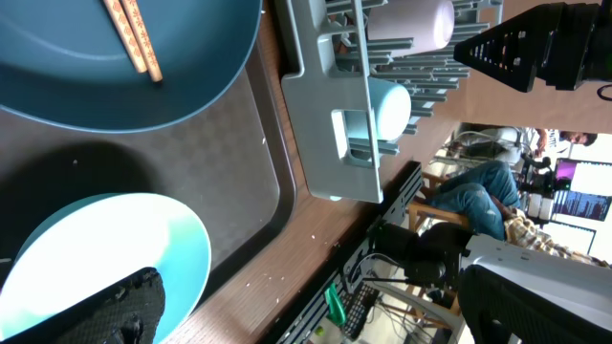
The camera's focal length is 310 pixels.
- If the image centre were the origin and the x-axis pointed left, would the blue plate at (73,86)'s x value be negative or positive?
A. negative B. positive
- B.
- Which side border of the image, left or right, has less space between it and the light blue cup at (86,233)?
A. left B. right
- A.
